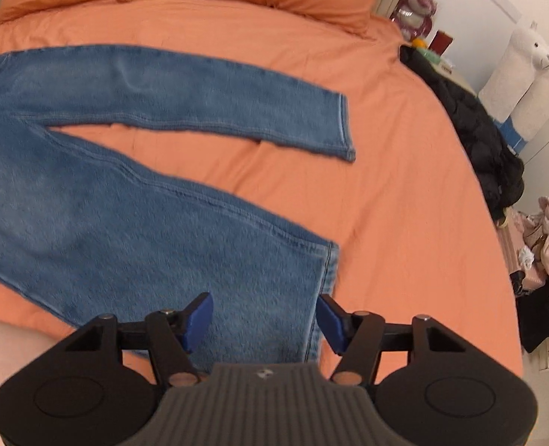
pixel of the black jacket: (475, 130)
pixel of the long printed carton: Not found.
